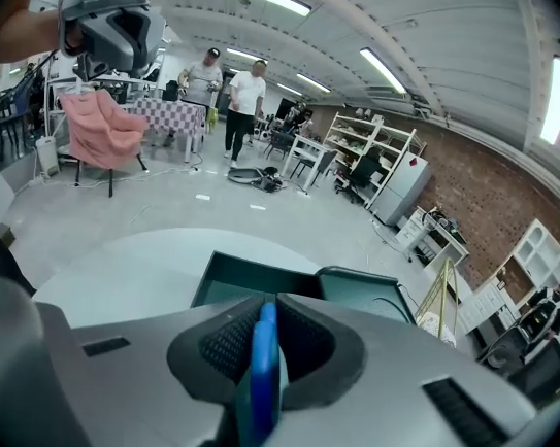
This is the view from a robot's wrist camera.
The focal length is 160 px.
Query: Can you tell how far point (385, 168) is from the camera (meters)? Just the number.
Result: 2.91
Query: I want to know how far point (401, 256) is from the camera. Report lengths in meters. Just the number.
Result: 2.16
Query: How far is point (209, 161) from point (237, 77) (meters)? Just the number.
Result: 1.31
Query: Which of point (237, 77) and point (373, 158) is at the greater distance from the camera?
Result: point (373, 158)
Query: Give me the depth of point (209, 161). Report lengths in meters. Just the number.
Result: 2.17
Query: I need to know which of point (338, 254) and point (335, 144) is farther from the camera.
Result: point (335, 144)
